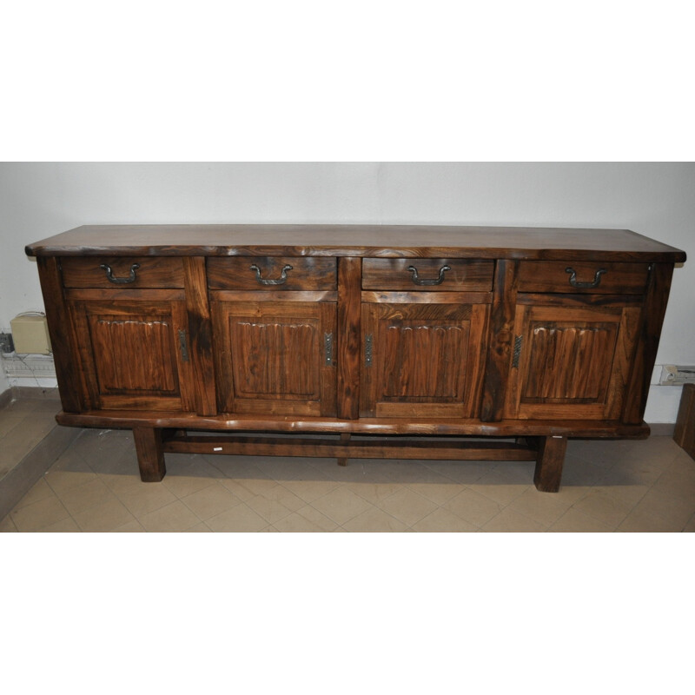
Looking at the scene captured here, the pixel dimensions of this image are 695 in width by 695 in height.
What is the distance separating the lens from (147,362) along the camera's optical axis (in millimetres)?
2238

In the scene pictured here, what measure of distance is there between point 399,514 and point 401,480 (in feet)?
0.79

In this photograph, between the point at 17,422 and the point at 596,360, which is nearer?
the point at 596,360

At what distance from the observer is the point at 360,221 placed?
2.59m

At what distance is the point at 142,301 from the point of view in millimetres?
2141

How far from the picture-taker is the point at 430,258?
6.66ft

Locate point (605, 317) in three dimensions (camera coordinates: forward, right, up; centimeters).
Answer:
(209, 100, 12)

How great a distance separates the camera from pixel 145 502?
7.54ft

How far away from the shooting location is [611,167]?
8.18 ft

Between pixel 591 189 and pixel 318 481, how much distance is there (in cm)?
185

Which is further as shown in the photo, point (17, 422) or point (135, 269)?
point (17, 422)

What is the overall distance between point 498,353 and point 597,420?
530mm

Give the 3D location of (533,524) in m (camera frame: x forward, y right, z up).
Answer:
(2.19, 0.75, -0.72)

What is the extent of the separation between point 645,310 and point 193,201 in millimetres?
2032

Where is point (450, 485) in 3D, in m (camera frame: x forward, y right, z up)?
(2.43, 0.46, -0.62)

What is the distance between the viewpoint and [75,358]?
2234 millimetres

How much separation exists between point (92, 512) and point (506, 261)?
6.35 feet

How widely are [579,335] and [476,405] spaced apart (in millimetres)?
485

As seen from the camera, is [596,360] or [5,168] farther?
[5,168]

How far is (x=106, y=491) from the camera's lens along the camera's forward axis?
2.36 meters

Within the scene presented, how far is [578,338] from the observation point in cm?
212
